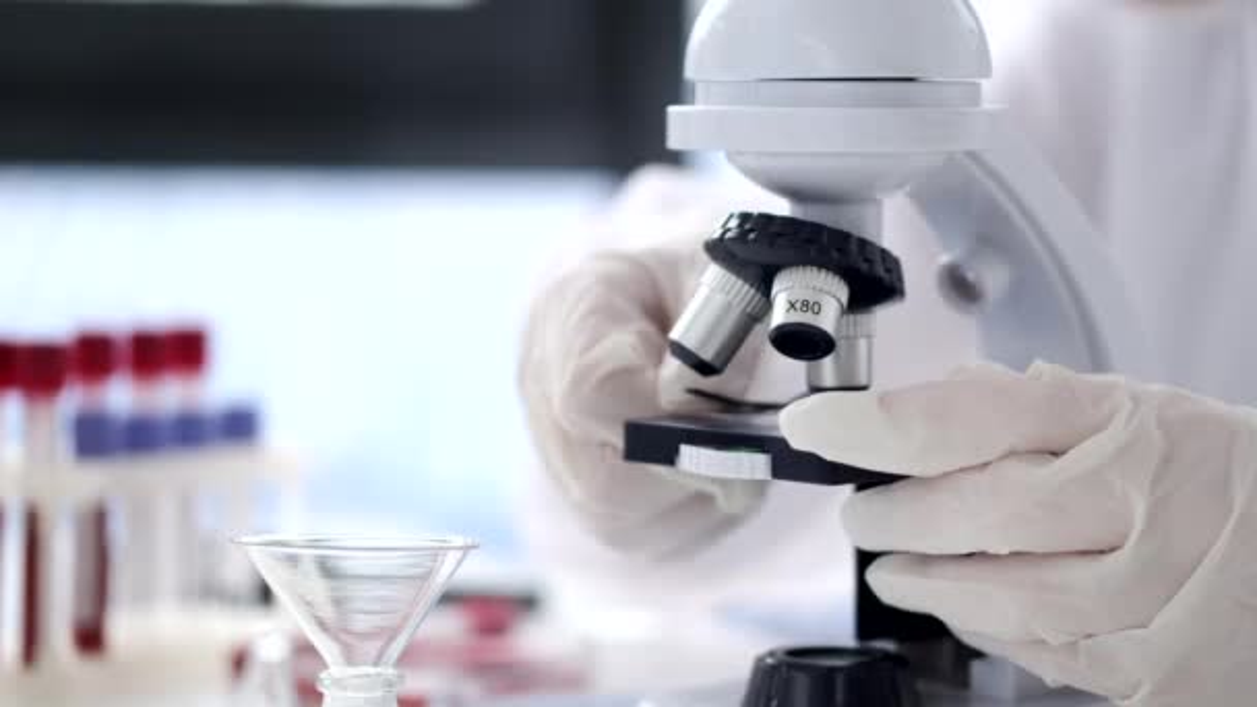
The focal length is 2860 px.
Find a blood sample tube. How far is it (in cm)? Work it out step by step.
Location: (42, 524)
Endpoints: (38, 660), (42, 342)
Apparent span = sqrt((42 - 38)^2 + (660 - 342)^2) = 318 px
True span ≈ 11.5 cm
Distance = focal length * true span / apparent span = 2860 * 11.5 / 318 = 103.4 cm
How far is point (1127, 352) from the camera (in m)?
0.832
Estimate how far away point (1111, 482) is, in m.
0.716
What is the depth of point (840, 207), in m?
0.730
